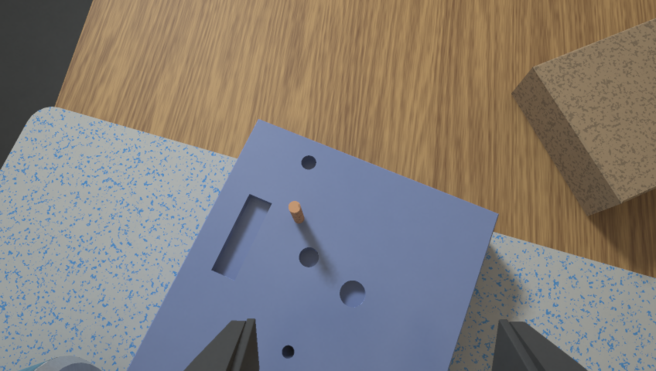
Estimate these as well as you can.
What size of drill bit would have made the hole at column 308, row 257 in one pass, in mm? 8
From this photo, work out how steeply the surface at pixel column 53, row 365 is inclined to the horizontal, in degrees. 80
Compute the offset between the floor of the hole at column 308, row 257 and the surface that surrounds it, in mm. 6
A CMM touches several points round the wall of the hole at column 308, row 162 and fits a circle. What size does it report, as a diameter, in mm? 7
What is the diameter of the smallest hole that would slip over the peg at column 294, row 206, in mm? 5
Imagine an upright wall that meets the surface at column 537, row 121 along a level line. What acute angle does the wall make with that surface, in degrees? 0
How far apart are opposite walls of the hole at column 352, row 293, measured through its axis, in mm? 11
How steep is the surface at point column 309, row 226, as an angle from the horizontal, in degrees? 0
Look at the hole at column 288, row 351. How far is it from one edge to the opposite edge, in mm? 5
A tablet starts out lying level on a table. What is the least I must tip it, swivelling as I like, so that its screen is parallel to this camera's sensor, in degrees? 17
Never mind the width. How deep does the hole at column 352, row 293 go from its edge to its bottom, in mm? 4
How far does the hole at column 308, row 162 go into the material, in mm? 6
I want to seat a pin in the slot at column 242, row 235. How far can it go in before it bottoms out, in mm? 5
